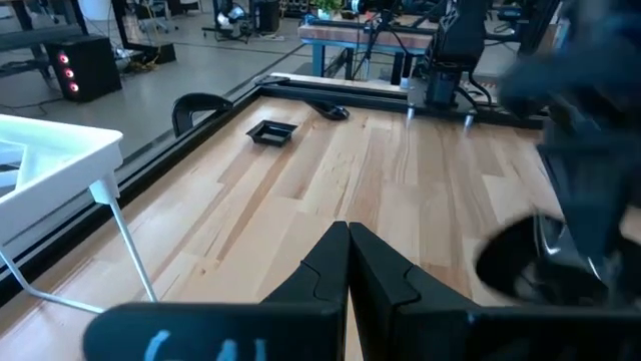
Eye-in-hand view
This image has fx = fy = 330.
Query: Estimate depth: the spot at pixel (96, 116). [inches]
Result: 107.5 in
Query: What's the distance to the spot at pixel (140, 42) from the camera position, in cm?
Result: 412.5 cm
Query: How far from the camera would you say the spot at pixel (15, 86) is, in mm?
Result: 3188 mm
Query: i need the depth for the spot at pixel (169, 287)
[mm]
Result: 271 mm
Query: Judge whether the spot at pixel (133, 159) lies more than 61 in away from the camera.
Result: Yes
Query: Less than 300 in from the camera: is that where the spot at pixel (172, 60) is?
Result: Yes
